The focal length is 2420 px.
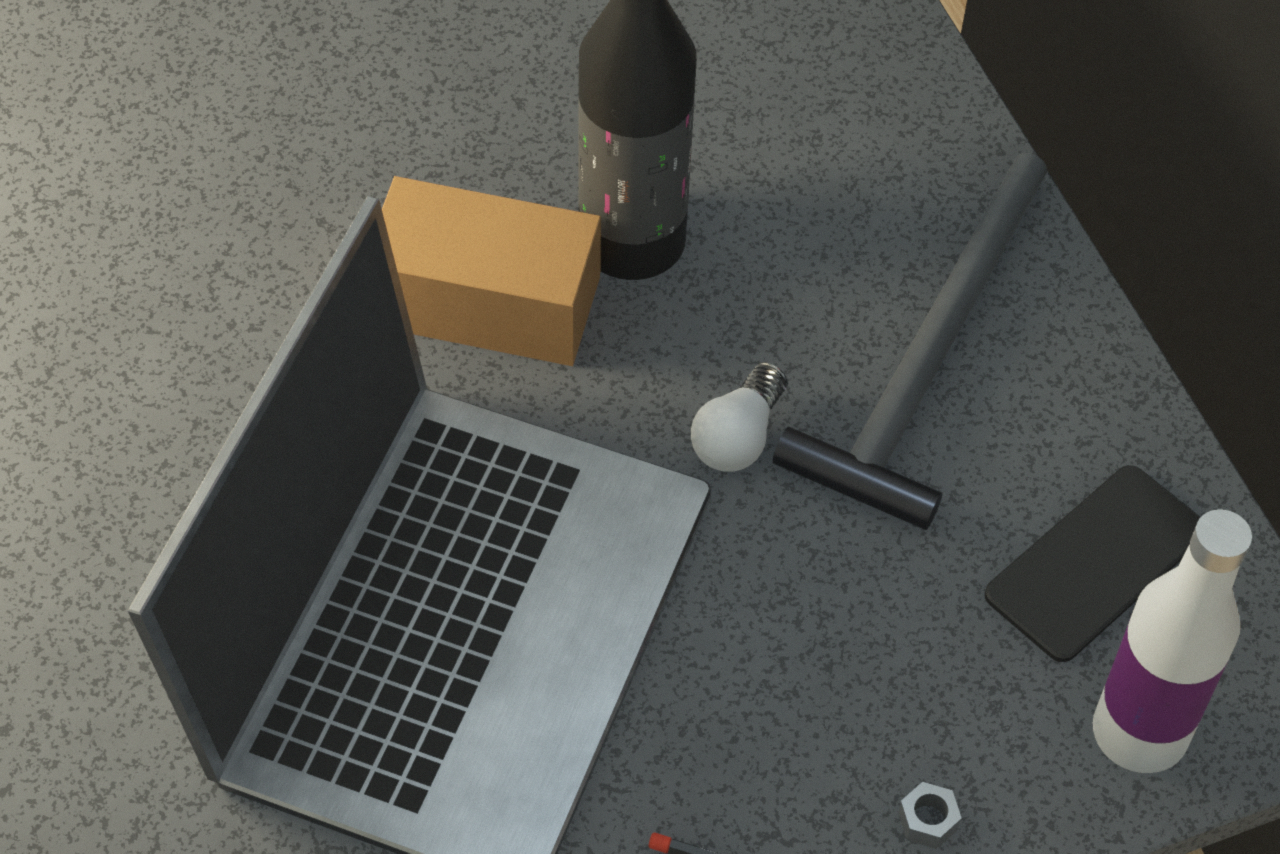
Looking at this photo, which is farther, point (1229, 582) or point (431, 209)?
point (431, 209)

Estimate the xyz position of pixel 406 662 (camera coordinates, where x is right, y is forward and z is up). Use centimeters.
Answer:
(-14.5, 149.7, -14.6)

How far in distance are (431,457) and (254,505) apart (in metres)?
0.204

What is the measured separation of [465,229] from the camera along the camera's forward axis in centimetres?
161.9

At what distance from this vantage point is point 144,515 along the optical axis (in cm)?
156.8

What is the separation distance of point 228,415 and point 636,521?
0.286 metres

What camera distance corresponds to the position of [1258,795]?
4.833ft

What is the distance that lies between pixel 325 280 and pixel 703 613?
32.4cm

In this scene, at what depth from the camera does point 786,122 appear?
5.807 ft

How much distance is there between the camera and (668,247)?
1670 mm

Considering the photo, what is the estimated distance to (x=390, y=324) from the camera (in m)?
1.528

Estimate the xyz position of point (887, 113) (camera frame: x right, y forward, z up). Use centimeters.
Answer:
(18.2, 177.7, 23.0)

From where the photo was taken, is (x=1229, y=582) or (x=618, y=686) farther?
(x=618, y=686)

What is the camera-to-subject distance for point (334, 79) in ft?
5.852

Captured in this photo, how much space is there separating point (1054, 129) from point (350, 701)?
3.429 feet

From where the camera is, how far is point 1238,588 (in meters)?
1.555

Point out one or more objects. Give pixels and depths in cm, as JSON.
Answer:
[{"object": "bulb", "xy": [738, 421], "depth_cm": 156.1}, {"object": "bottle", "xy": [1174, 651], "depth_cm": 136.3}]
